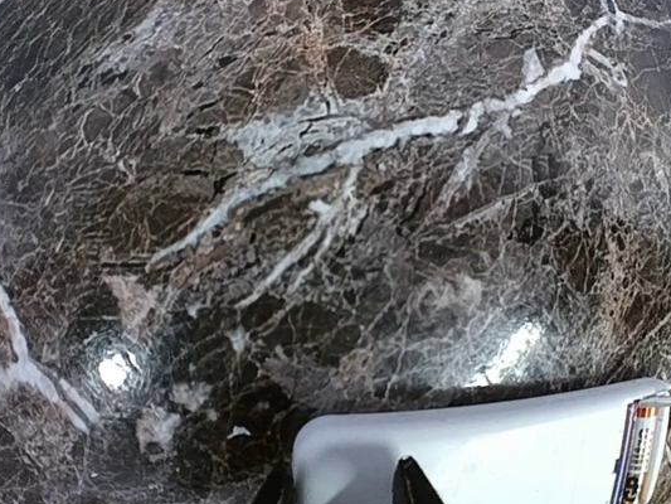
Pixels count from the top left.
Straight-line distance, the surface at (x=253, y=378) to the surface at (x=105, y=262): 4.9 centimetres.
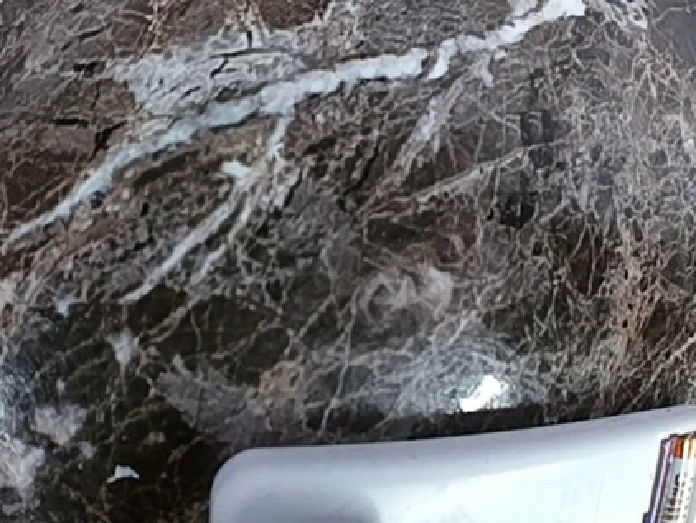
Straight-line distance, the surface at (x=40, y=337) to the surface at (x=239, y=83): 6.2 centimetres.
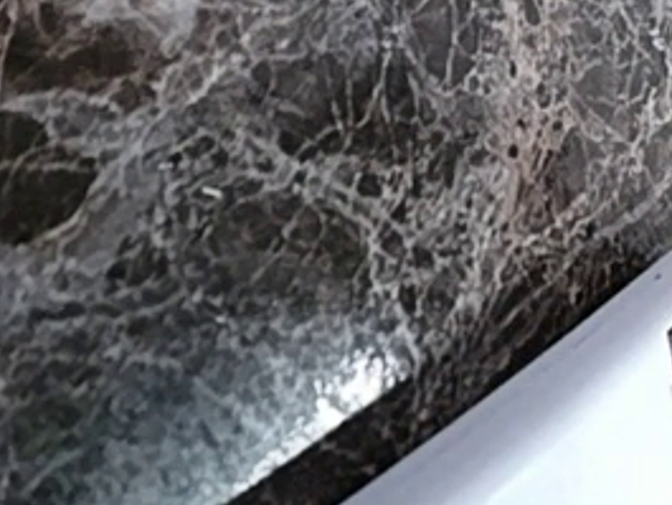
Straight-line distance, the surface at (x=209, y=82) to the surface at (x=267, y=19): 1.2 centimetres.
